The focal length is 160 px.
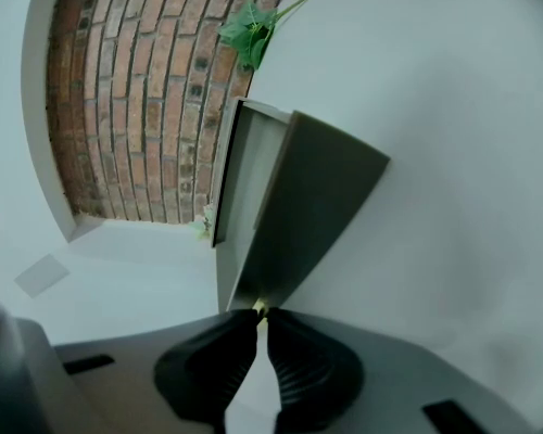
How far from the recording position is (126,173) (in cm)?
45.8

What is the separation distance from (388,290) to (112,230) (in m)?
0.851

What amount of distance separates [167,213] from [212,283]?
0.343m

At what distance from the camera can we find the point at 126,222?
56.1cm

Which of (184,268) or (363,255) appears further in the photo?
(184,268)

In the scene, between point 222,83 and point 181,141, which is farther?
point 181,141

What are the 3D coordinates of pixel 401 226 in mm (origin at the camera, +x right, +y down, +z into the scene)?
(48, 3, 52)

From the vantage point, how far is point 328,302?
0.278ft

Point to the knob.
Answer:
[259, 307]

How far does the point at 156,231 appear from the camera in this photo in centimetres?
59.6

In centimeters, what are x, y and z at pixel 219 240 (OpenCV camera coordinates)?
(-9.2, 4.2, 28.2)

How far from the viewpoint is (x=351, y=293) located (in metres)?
0.071

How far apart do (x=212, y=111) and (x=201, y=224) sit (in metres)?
0.362

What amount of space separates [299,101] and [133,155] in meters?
0.581

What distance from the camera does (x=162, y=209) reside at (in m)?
0.587

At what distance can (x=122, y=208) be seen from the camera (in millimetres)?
530

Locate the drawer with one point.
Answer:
(300,214)

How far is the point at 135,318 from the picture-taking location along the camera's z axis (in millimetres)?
431

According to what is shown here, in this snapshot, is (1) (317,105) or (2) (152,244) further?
(2) (152,244)
